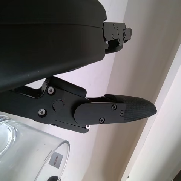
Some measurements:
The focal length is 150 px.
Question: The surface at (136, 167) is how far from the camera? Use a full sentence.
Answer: In camera coordinates, the surface at (136, 167) has a depth of 58.9 cm.

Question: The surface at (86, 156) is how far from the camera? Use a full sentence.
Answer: In camera coordinates, the surface at (86, 156) has a depth of 63.3 cm.

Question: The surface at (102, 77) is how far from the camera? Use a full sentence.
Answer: In camera coordinates, the surface at (102, 77) has a depth of 46.9 cm.

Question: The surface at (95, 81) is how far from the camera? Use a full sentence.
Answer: In camera coordinates, the surface at (95, 81) has a depth of 43.0 cm.

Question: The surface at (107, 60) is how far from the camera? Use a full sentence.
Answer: In camera coordinates, the surface at (107, 60) has a depth of 46.3 cm.

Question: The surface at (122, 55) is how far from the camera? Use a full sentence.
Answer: In camera coordinates, the surface at (122, 55) has a depth of 48.4 cm.

